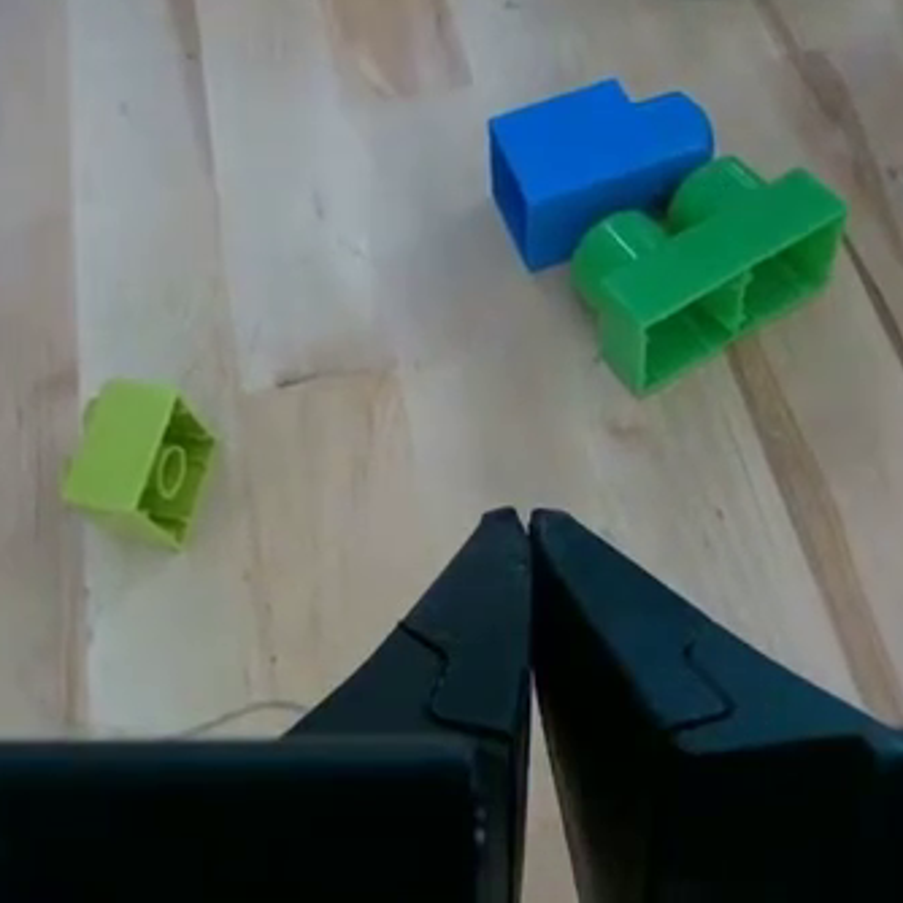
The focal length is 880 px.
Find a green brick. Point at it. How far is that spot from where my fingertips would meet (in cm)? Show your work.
Where the fingertips would meet: at (545, 561), depth: about 10.9 cm
Green brick: at (688, 279), depth: about 21.1 cm
Forward = object depth - fingertip depth = 21.1 - 10.9 = 10.2 cm
Right of the fingertips: about 4.4 cm
Down from the fingertips: about -5.0 cm
Straight-line distance = sqrt(forward^2 + right^2 + down^2) = sqrt(10.2^2 + 4.4^2 + (-5.0)^2) = 12.2 cm
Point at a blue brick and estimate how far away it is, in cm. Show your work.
Pixel: (598, 150)
Edge pixels: (576, 93), (620, 209)
Size in the image = sqrt((620 - 576)^2 + (209 - 93)^2) = 124 px
True size: about 3.5 cm
Distance = focal length * true size / size in the image = 880 * 3.5 / 124 = 24.8 cm
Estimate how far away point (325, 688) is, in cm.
21.0
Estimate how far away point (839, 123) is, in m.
0.27
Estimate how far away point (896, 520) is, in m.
0.22
